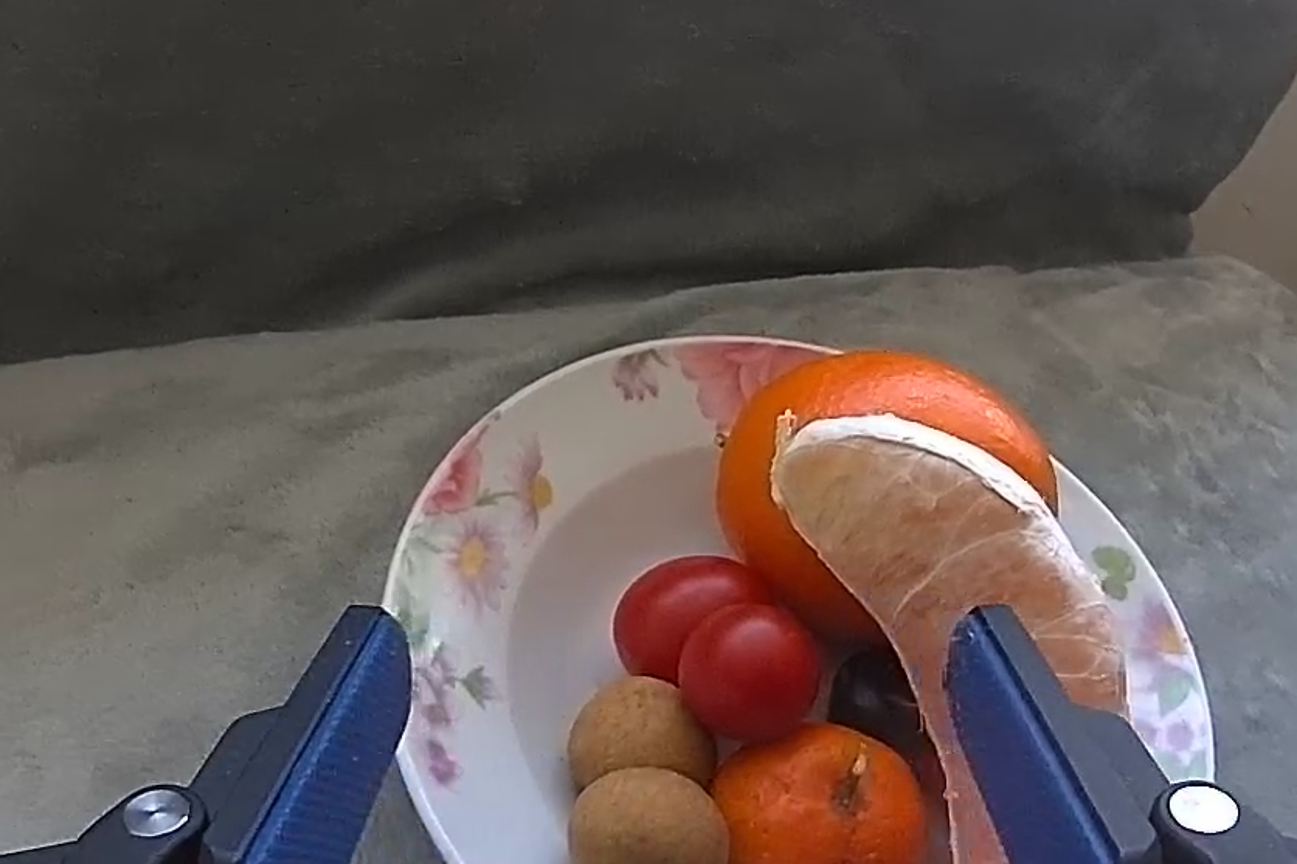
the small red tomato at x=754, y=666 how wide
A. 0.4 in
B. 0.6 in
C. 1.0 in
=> C
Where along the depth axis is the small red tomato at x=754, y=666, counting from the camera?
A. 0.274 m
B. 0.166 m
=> B
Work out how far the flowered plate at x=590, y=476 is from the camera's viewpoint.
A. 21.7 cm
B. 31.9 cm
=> A
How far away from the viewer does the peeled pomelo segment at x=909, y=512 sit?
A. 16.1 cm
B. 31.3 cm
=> A
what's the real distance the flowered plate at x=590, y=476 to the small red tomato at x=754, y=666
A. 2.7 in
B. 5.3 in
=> A
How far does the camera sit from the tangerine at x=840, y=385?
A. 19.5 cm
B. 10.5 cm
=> A
